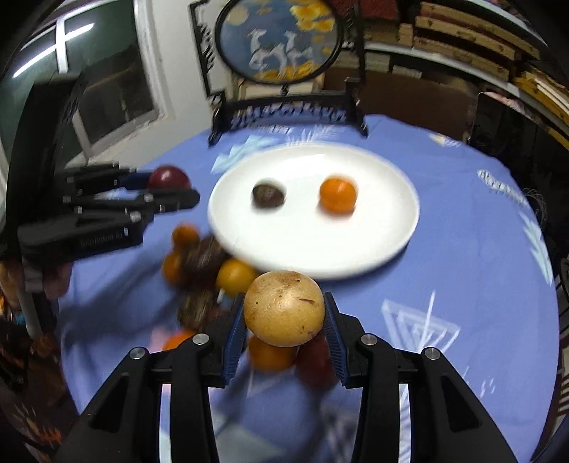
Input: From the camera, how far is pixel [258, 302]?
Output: It's about 9.9 centimeters away.
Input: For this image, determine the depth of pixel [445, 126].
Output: Roughly 77.1 centimeters from the viewpoint.
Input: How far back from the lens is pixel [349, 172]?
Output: 31.3 centimeters.
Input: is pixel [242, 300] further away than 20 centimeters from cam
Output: no
